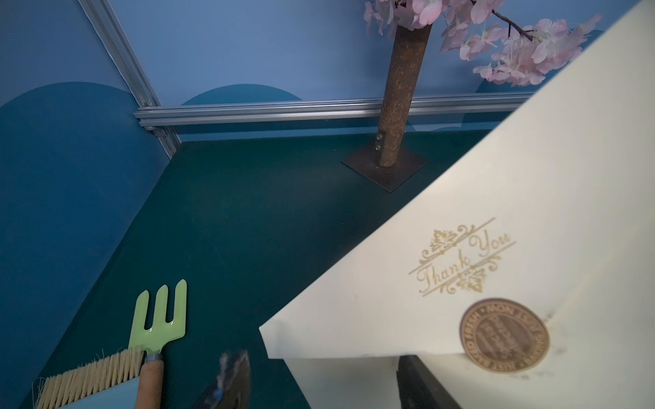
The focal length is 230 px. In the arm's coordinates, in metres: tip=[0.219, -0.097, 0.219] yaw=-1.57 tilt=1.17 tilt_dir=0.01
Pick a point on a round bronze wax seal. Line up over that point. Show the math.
Round bronze wax seal: pixel (505, 336)
Spot straight below the gripper: (325, 402)
Offset right in the image ≈ 0.059 m
Offset up in the image ≈ -0.002 m
Image right, in the arm's axes = (cos(yaw), sin(yaw)) = (cos(-1.57), sin(-1.57)) = (0.001, -1.000)
Image up, in the arm's axes = (-sin(yaw), cos(yaw)) = (1.000, 0.001)
Move = offset right · image right + offset up · image up = 0.059 · (0.001, -1.000) + (-0.002) · (1.000, 0.001) = (-0.002, -0.059) m
Goal = tip + move = (0.219, -0.097) + (-0.002, -0.059) = (0.217, -0.156) m
Distance to move = √((-0.002)² + (-0.059)²) = 0.059 m
Lined up already (within 0.02 m)? 0.059 ≥ 0.02, so no
